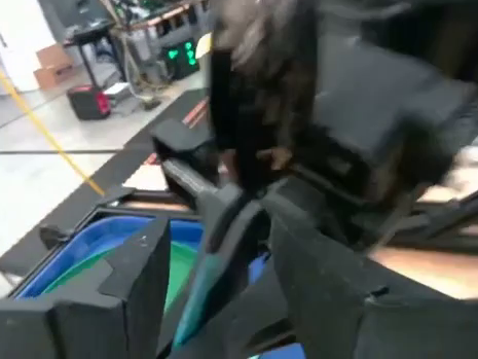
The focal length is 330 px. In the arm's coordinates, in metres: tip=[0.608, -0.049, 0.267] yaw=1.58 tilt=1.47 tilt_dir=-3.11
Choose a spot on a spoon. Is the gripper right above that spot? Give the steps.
Spoon: pixel (205, 287)
Where the gripper would land: (243, 322)
Offset right in the picture ~ -0.012 m
Offset up in the picture ~ 0.008 m
Picture right, in the arm's axes = (cos(yaw), sin(yaw)) = (cos(1.58), sin(1.58)) = (-0.009, 1.000)
Picture up, in the arm's axes = (-sin(yaw), cos(yaw)) = (-1.000, -0.009)
Move = offset right * picture right + offset up * picture up = -0.012 * (-0.009, 1.000) + 0.008 * (-1.000, -0.009) = (-0.008, -0.012) m
Goal = tip + move = (0.608, -0.049) + (-0.008, -0.012) = (0.600, -0.061) m
Distance to move = sqrt((-0.008)**2 + (-0.012)**2) = 0.014 m
Lined up (within 0.02 m)? 0.014 < 0.02, so yes
